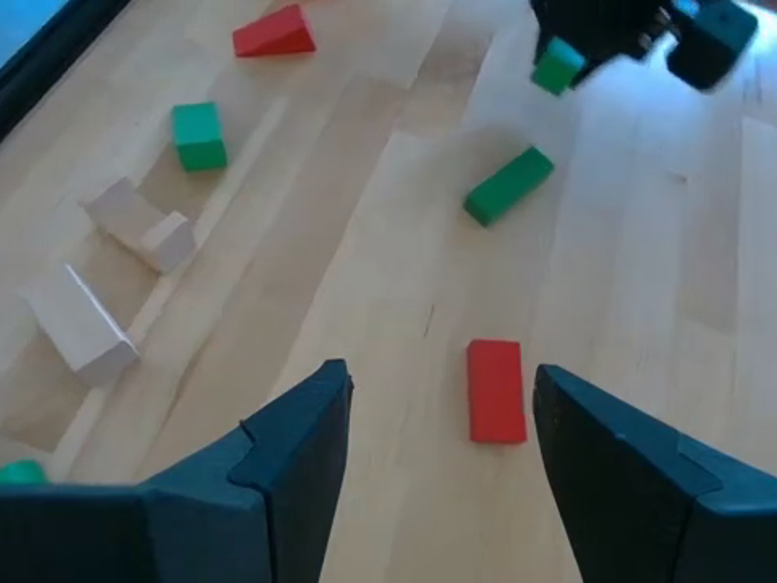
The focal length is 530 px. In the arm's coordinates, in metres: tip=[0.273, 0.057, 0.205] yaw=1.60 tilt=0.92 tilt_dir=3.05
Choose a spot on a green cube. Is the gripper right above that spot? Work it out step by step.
Green cube: at (195, 119)
Spot straight below the gripper: (359, 535)
Offset right in the image ≈ -0.130 m
Offset up in the image ≈ 0.264 m
Image right, in the arm's axes = (cos(yaw), sin(yaw)) = (cos(1.60), sin(1.60)) = (-0.029, 1.000)
Image up, in the arm's axes = (-sin(yaw), cos(yaw)) = (-1.000, -0.029)
Move = offset right · image right + offset up · image up = -0.130 · (-0.029, 1.000) + 0.264 · (-1.000, -0.029) = (-0.260, -0.138) m
Goal = tip + move = (0.273, 0.057) + (-0.260, -0.138) = (0.013, -0.081) m
Distance to move = √((-0.260)² + (-0.138)²) = 0.294 m
Lined up (within 0.02 m)? 0.294 ≥ 0.02, so no
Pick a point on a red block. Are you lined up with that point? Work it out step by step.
Red block: at (494, 355)
Spot straight below the gripper: (359, 535)
Offset right in the image ≈ 0.079 m
Offset up in the image ≈ 0.103 m
Image right, in the arm's axes = (cos(yaw), sin(yaw)) = (cos(1.60), sin(1.60)) = (-0.029, 1.000)
Image up, in the arm's axes = (-sin(yaw), cos(yaw)) = (-1.000, -0.029)
Move = offset right · image right + offset up · image up = 0.079 · (-0.029, 1.000) + 0.103 · (-1.000, -0.029) = (-0.105, 0.076) m
Goal = tip + move = (0.273, 0.057) + (-0.105, 0.076) = (0.168, 0.133) m
Distance to move = √((-0.105)² + 0.076²) = 0.130 m
Lined up (within 0.02 m)? 0.130 ≥ 0.02, so no
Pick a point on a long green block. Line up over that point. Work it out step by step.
Long green block: at (523, 175)
Spot straight below the gripper: (359, 535)
Offset right in the image ≈ 0.111 m
Offset up in the image ≈ 0.245 m
Image right, in the arm's axes = (cos(yaw), sin(yaw)) = (cos(1.60), sin(1.60)) = (-0.029, 1.000)
Image up, in the arm's axes = (-sin(yaw), cos(yaw)) = (-1.000, -0.029)
Move = offset right · image right + offset up · image up = 0.111 · (-0.029, 1.000) + 0.245 · (-1.000, -0.029) = (-0.248, 0.104) m
Goal = tip + move = (0.273, 0.057) + (-0.248, 0.104) = (0.025, 0.161) m
Distance to move = √((-0.248)² + 0.104²) = 0.269 m
Lined up to begin with (within 0.02 m)? 0.269 ≥ 0.02, so no
